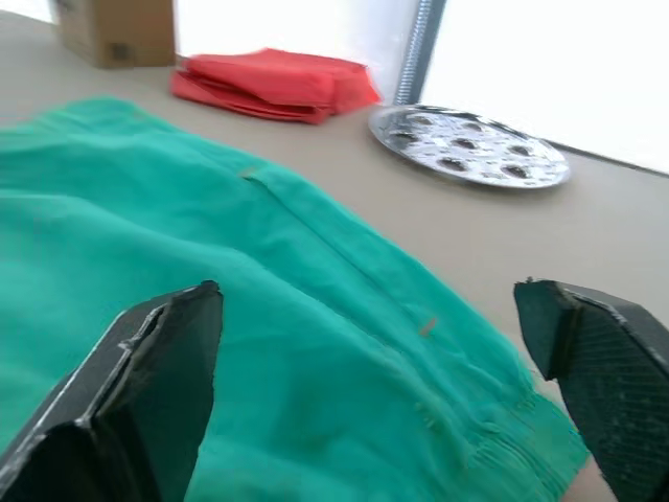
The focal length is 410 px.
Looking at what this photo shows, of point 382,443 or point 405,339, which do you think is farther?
point 405,339

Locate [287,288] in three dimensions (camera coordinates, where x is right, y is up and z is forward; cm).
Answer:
(-2.0, -1.8, 18.3)

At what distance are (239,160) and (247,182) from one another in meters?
0.03

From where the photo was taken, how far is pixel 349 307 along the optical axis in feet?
0.65

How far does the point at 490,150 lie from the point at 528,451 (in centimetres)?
34.6

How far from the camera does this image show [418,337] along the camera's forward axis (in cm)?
19.1

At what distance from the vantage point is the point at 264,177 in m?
0.25

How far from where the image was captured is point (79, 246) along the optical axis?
7.60 inches

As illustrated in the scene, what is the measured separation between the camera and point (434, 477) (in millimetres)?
138

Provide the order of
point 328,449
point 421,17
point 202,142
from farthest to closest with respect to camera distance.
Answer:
point 421,17 → point 202,142 → point 328,449

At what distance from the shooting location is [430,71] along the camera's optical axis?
69.4cm

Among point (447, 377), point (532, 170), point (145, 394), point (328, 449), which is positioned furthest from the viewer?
point (532, 170)

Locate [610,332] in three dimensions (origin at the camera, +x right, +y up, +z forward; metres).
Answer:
(0.048, -0.014, 0.070)

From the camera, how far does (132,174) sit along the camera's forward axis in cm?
25.5

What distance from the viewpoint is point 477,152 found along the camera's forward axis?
418mm

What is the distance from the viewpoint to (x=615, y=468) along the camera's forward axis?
0.230 ft

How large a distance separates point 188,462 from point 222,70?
0.46 metres

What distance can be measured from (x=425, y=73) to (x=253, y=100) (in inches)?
14.78

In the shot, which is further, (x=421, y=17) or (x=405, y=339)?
(x=421, y=17)

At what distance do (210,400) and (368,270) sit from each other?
5.58 inches

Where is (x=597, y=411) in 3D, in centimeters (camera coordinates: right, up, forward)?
(4.9, -3.0, 7.4)

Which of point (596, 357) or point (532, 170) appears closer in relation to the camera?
point (596, 357)

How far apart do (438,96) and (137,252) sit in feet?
2.11
